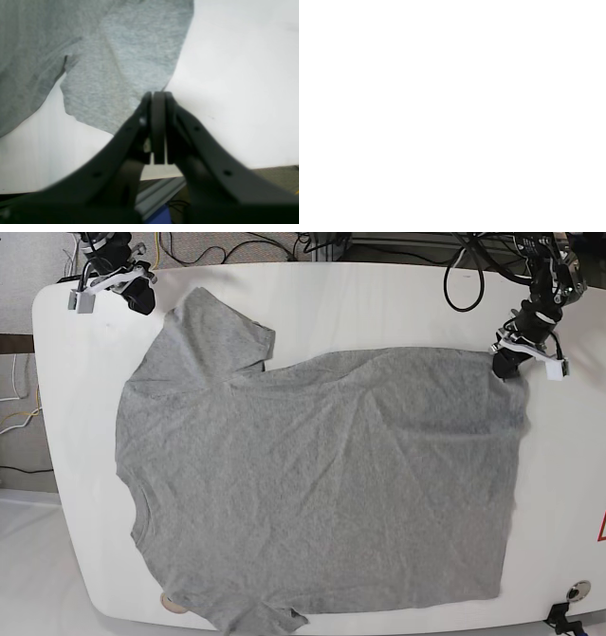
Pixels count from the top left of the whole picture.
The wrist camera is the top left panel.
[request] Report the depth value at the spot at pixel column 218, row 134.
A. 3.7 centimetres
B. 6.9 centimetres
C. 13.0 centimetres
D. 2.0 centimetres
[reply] C. 13.0 centimetres
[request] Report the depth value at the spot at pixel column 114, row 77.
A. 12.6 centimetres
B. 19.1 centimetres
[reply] B. 19.1 centimetres
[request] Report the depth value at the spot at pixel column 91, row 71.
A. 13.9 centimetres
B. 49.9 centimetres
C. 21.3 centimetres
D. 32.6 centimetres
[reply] C. 21.3 centimetres
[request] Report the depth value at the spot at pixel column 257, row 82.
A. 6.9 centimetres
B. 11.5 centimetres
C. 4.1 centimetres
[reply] B. 11.5 centimetres
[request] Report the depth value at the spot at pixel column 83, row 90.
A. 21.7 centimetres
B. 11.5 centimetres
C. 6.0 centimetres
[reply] A. 21.7 centimetres
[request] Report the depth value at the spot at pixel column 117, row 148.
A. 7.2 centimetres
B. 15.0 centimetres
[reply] A. 7.2 centimetres
